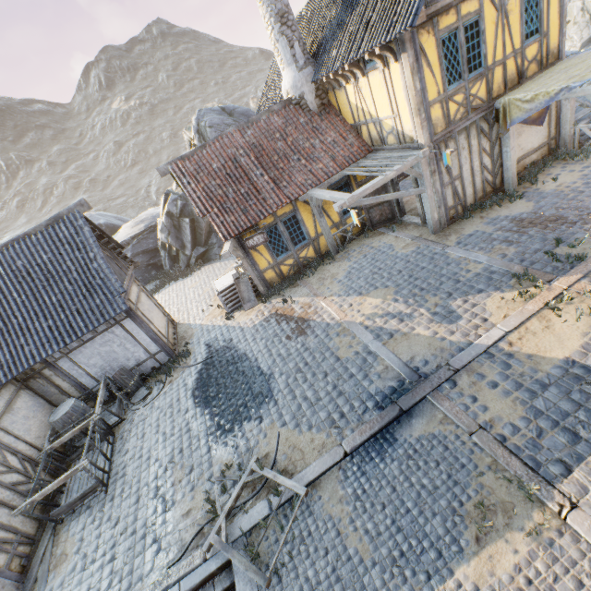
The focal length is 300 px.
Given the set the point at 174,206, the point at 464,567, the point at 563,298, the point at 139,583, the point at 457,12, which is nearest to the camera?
the point at 464,567

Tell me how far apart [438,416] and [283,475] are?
3.33 m

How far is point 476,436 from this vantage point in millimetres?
5164

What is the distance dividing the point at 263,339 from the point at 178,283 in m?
10.5

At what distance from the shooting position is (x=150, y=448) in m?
8.36

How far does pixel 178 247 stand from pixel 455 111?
1624 centimetres

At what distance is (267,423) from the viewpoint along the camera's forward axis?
729cm

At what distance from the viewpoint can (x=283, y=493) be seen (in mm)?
5695

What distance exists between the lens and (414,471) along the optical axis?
204 inches

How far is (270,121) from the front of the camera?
37.9 feet

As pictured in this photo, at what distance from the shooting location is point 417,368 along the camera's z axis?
668 cm

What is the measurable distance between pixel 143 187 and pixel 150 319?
161ft

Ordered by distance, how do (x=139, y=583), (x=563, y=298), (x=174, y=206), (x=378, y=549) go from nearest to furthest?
(x=378, y=549) < (x=139, y=583) < (x=563, y=298) < (x=174, y=206)

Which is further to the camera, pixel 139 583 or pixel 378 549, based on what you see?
pixel 139 583

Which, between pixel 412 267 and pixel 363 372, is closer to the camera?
pixel 363 372

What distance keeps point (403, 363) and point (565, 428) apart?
2.90 meters

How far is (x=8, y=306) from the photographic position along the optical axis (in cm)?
921

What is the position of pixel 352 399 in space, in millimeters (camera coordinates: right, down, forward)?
(1306, 2388, 6793)

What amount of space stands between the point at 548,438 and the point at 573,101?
1156 centimetres

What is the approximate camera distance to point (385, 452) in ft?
18.5

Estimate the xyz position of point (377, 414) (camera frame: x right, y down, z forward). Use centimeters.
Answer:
(173, 251, 626)

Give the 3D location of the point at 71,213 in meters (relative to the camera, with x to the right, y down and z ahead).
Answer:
(-7.41, -2.70, 9.77)
